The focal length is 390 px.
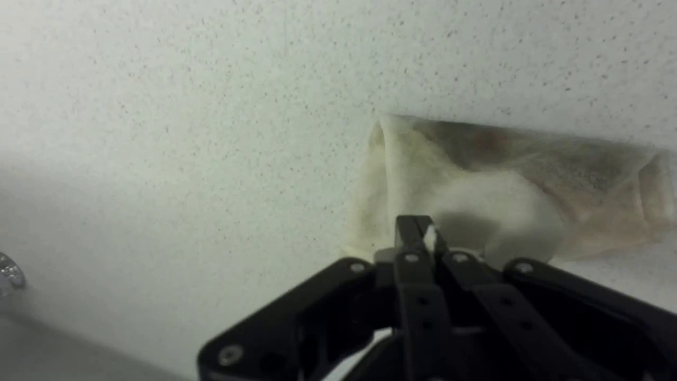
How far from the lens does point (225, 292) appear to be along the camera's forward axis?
460 millimetres

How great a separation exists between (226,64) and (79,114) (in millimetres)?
201

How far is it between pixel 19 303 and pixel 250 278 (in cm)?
51.9

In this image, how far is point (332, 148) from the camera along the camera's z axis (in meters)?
0.32

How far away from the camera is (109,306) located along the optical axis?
56.7 cm

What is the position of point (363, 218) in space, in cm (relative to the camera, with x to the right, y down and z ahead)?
(2.0, 2.4, 33.3)

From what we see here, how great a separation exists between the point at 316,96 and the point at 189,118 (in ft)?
0.43

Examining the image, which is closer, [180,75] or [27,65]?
[180,75]

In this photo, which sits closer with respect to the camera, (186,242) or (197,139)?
(197,139)

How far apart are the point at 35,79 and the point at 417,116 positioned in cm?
39.5

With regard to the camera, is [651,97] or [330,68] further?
[330,68]

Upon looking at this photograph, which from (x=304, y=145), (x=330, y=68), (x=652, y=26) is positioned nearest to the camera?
(x=652, y=26)

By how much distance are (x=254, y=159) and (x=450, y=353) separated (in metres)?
0.30

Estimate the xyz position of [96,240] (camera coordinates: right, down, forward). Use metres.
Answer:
(-0.313, 0.064, 0.500)

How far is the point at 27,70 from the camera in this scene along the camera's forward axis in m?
0.40

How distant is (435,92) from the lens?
0.27m

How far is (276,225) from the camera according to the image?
14.97 inches

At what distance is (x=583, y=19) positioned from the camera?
223 mm

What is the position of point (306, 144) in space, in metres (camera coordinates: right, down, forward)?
(-0.028, -0.039, 0.326)

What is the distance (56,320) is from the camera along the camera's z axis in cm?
65.2

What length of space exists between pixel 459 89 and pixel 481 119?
25 millimetres

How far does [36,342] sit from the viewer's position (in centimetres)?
68.0

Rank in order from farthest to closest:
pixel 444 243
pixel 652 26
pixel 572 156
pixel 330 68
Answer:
pixel 330 68, pixel 572 156, pixel 652 26, pixel 444 243
